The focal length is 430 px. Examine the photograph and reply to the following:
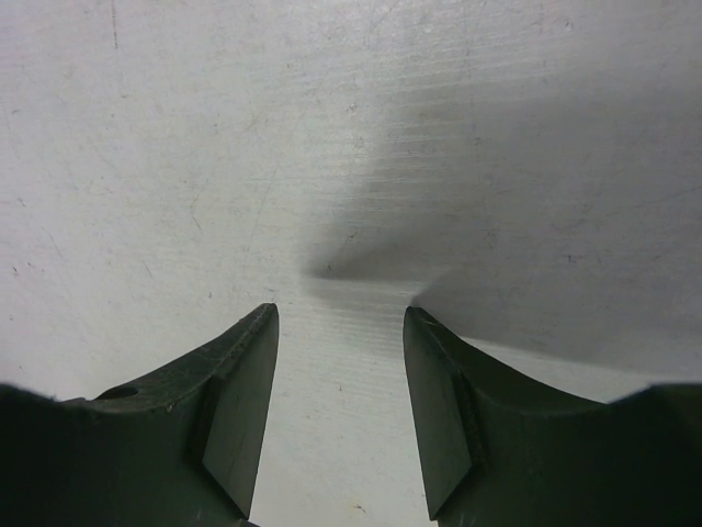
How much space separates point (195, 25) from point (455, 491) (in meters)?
0.132

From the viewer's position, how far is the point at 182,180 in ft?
0.517

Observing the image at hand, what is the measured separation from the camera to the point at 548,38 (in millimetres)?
88

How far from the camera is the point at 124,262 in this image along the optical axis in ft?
0.683

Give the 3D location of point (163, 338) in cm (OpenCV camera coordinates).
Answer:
(-10.2, 4.2, 23.8)

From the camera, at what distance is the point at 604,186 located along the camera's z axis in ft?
0.327

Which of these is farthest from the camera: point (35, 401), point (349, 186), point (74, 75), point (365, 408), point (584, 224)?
point (365, 408)

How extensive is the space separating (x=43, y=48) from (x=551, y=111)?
0.543ft

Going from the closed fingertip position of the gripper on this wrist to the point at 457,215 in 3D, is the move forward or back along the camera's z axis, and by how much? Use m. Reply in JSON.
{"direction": "back", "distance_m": 0.029}

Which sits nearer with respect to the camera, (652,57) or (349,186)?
(652,57)

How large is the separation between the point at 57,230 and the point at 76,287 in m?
0.043

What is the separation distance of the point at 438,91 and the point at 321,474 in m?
0.230

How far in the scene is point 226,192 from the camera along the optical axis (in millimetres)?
152

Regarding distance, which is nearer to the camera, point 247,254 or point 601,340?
point 601,340

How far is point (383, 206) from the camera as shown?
0.421 ft

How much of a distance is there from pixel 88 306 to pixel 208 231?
5.47 inches

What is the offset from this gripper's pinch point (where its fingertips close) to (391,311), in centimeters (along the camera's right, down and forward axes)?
(1.8, -0.1, 0.3)

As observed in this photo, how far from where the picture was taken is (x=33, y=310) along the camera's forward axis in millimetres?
296

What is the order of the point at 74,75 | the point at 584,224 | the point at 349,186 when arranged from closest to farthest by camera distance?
the point at 584,224
the point at 349,186
the point at 74,75

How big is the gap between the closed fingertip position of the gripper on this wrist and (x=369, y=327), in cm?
1.8

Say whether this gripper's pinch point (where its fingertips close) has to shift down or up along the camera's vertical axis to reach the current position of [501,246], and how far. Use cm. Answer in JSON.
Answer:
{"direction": "up", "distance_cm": 2.3}

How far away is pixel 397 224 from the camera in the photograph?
5.11 inches

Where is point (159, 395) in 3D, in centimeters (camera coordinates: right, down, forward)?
(-3.2, 2.3, 7.2)

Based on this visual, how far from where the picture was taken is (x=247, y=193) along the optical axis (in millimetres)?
148

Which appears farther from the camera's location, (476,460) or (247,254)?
(247,254)

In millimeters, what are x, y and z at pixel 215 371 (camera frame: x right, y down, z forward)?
(-27, 22, 87)
